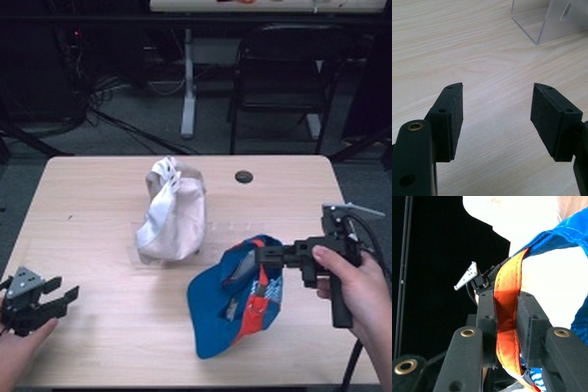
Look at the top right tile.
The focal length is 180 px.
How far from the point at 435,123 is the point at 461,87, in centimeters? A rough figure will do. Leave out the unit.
4

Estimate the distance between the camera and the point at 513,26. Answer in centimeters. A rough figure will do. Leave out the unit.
24

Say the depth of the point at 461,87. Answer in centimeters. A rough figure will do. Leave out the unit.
11

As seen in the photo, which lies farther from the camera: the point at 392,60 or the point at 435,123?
point at 392,60

